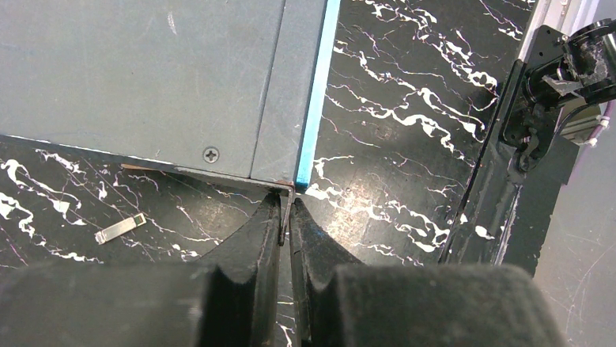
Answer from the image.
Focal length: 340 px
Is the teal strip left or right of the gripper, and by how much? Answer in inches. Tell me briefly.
0.5 inches to the right to line up with the teal strip.

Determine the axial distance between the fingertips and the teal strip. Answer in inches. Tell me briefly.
Close to 0.6 inches.

